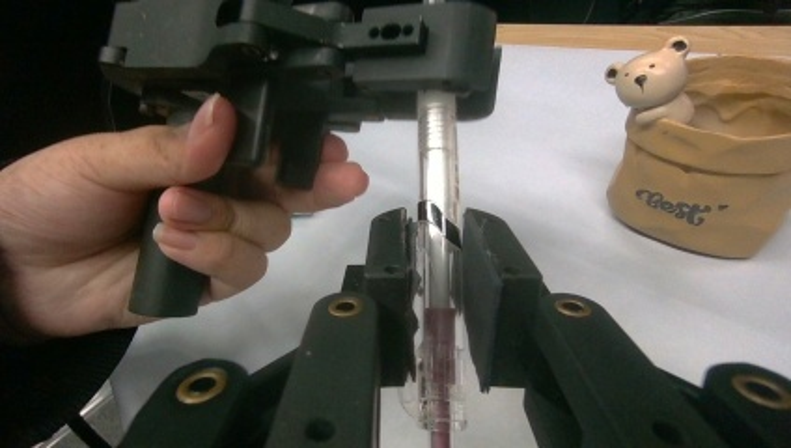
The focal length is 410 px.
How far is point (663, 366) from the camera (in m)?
0.18
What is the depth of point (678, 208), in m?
0.20
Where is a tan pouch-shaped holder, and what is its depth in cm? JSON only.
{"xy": [698, 191], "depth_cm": 18.7}
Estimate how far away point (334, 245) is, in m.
0.31
